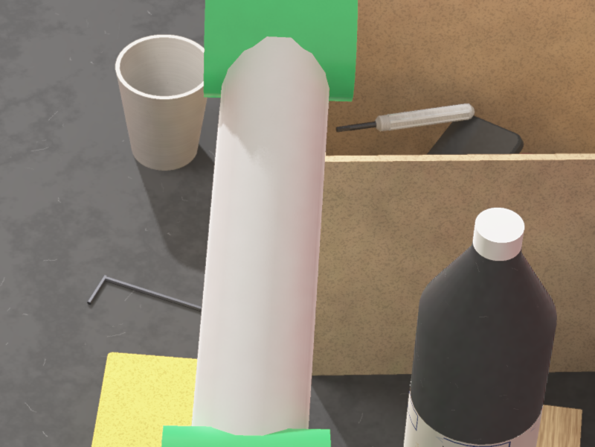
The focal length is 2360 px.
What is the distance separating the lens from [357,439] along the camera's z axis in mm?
1723

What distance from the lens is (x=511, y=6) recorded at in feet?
5.82

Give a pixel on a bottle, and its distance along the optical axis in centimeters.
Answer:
(482,346), 146.5 centimeters

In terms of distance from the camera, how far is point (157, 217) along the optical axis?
1876 mm

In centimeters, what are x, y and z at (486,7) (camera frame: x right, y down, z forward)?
(14.1, -16.2, 177.4)

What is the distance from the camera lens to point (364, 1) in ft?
5.79

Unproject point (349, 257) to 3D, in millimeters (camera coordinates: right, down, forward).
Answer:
(37, 24, 1677)

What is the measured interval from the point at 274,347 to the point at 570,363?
0.86m

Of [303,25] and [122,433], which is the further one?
[122,433]

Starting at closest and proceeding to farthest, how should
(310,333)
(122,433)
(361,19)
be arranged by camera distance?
(310,333) → (122,433) → (361,19)

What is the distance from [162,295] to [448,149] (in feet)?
0.81

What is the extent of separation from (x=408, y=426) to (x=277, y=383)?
639 mm

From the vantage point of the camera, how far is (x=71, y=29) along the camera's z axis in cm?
203.4

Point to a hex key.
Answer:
(141, 290)

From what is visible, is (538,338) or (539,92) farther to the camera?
(539,92)

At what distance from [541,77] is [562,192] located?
0.21 meters

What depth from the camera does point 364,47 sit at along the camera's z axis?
1.80m

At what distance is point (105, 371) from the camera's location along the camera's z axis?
1710 millimetres

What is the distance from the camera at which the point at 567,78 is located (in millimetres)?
1829
